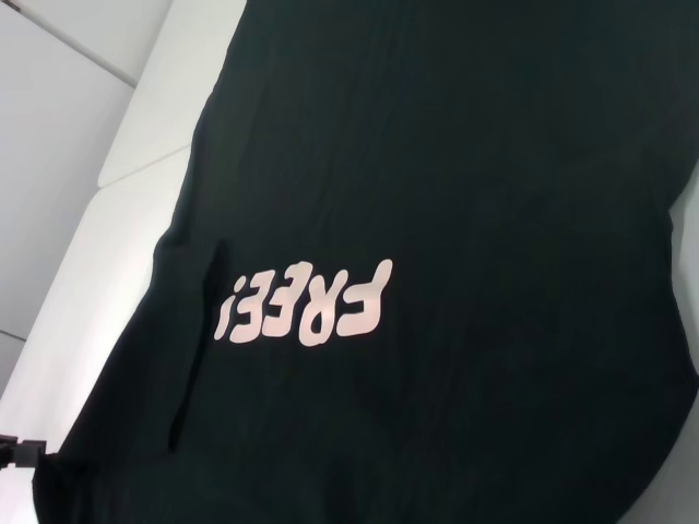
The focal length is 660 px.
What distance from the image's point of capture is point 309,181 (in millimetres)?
477

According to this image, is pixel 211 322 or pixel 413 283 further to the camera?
pixel 211 322

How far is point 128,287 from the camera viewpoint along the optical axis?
64.3 cm

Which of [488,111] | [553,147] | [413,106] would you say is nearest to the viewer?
[553,147]

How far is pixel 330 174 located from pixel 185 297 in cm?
15.8

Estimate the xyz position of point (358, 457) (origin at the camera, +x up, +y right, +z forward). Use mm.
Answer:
(-95, 1, 325)

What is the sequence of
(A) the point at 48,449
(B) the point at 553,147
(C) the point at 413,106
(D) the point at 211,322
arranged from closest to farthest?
1. (B) the point at 553,147
2. (C) the point at 413,106
3. (D) the point at 211,322
4. (A) the point at 48,449

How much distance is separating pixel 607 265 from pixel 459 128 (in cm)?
14.2

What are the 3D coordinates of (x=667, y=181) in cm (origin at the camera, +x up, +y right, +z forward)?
(3.4, 12.7, 27.2)

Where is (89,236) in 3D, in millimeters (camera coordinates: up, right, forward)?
(33, -320, 799)

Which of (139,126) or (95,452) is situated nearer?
(95,452)

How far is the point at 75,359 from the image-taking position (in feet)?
2.156

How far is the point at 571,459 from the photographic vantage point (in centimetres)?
24.8

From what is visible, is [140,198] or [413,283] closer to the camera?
[413,283]

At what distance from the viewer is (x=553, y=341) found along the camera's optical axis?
0.276m

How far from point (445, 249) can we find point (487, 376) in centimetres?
8.0

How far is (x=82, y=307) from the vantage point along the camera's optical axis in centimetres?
70.9

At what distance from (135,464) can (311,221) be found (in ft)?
0.699

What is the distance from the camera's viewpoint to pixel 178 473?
1.416ft

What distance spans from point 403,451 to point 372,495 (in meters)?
0.025

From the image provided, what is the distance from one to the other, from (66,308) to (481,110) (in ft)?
1.822

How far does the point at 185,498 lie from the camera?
414mm

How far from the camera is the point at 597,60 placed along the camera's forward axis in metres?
0.328
